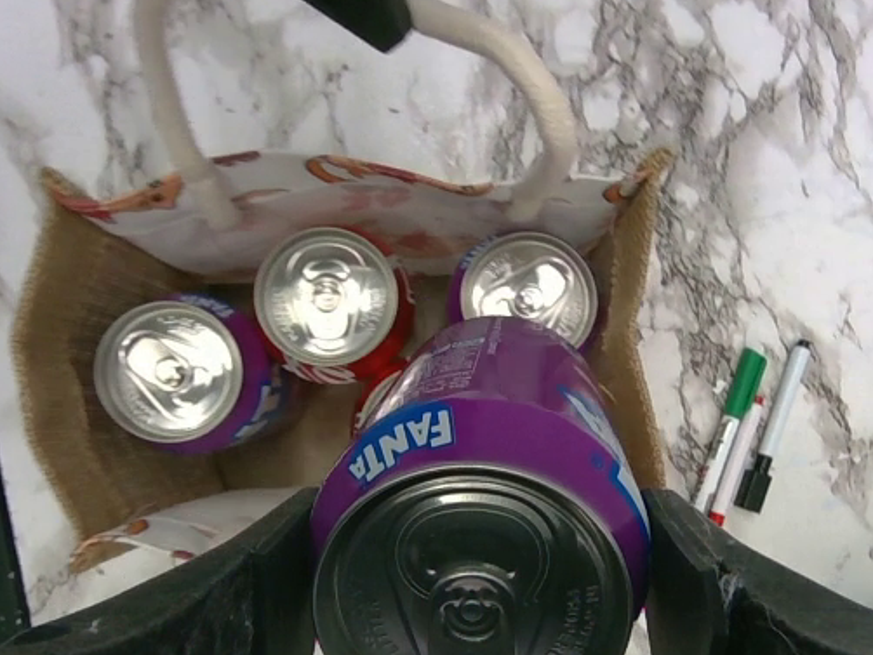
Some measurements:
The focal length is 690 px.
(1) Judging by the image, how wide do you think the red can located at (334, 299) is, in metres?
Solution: Something like 0.060 metres.
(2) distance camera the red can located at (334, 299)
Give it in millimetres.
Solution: Roughly 264 millimetres from the viewpoint.
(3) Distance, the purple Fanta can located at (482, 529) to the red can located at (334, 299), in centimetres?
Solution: Just about 17.9 centimetres.
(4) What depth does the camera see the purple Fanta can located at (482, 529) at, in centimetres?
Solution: 10.9 centimetres from the camera.
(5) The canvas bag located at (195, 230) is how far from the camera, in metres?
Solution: Roughly 0.260 metres from the viewpoint.
